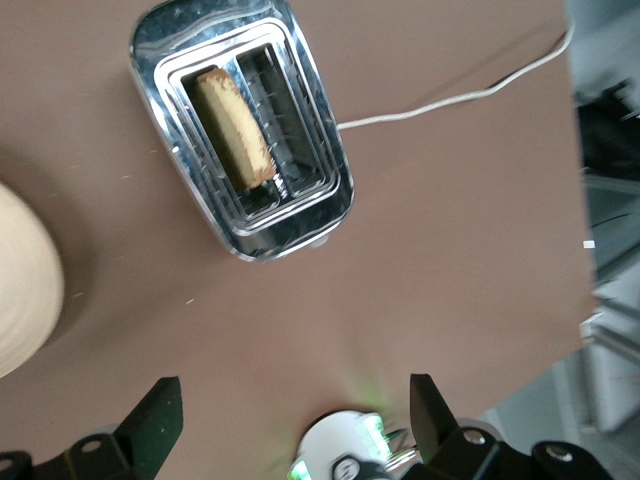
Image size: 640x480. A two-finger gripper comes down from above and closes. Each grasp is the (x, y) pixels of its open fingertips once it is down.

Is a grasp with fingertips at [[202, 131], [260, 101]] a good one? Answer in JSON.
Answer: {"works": true}

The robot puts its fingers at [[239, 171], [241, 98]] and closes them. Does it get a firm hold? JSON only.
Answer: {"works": false, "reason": "too_narrow"}

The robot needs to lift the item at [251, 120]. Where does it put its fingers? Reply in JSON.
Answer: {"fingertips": [[213, 141], [261, 117]]}

